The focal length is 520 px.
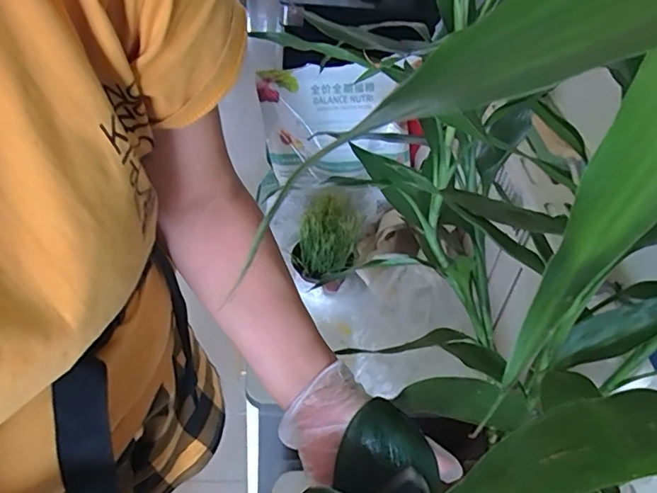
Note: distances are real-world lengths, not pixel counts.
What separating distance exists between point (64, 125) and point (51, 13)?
1.84 inches

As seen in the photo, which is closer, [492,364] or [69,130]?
[69,130]

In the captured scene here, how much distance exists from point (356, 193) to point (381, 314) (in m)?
0.18

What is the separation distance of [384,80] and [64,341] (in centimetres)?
52.3

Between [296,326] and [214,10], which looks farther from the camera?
[296,326]

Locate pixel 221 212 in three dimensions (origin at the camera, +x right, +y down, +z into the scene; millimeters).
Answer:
(-87, -27, 420)

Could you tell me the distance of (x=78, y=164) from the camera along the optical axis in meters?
0.25

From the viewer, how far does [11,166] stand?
22.5cm

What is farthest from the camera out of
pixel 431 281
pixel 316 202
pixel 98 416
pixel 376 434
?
pixel 316 202

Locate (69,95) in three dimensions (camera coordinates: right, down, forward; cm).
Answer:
(-11.5, -6.7, 23.0)

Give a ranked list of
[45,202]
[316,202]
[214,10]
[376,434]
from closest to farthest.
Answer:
[45,202], [214,10], [376,434], [316,202]

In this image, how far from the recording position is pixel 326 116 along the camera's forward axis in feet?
2.22

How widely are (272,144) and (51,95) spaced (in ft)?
1.59

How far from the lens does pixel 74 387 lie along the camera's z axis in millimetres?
321

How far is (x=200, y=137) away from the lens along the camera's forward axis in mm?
353

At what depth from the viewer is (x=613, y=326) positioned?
39.4 cm

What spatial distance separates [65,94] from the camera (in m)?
0.23

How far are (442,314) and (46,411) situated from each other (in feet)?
1.52

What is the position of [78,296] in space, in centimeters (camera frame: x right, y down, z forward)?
(-12.6, 2.5, 26.1)

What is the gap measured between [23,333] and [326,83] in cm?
49.7

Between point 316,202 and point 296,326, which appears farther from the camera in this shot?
point 316,202

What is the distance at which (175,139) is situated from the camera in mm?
337

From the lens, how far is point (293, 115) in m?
0.66
